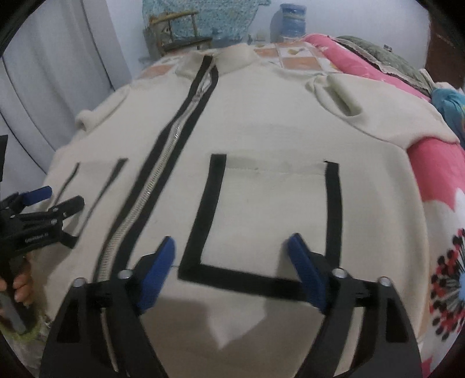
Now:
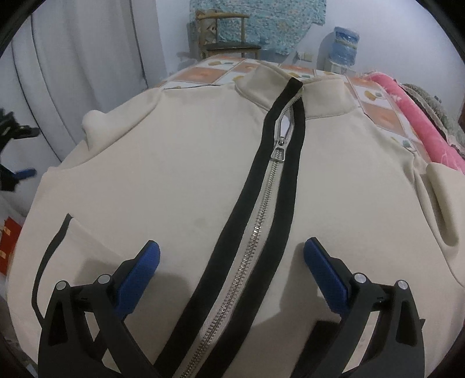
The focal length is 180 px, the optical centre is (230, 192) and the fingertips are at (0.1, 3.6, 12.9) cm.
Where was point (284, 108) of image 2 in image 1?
[205, 74]
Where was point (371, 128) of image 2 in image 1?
[276, 70]
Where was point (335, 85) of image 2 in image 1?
[239, 50]
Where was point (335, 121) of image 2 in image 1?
[240, 72]
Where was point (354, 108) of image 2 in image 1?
[258, 60]
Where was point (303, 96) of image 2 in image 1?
[216, 63]
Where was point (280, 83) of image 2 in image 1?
[199, 61]
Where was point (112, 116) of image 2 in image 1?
[97, 109]
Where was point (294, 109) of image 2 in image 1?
[213, 73]
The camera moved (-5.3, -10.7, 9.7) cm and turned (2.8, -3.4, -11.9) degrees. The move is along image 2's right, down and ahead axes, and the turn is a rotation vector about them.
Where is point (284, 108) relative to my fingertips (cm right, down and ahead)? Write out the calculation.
Match in image 1: (205, 74)
Lens distortion: too large to triangulate
Estimated depth ~ 19.5 cm
Right of the camera ~ 6.6 cm
Down from the camera ~ -10.3 cm
From the fingertips = (right, down, depth) - fingertips = (6.6, -10.3, 19.5) - (0.1, 3.6, 12.9) = (6.5, -13.9, 6.6) cm
Between the fingers? no
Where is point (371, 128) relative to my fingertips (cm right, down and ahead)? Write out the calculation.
Match in image 1: (276, 70)
Lens distortion: too large to triangulate
Estimated depth ~ 18.3 cm
Right of the camera ~ 20.0 cm
Down from the camera ~ -9.0 cm
From the fingertips = (right, down, depth) - fingertips = (20.0, -9.0, 18.3) - (0.1, 3.6, 12.9) = (19.9, -12.6, 5.4) cm
Between the fingers? no
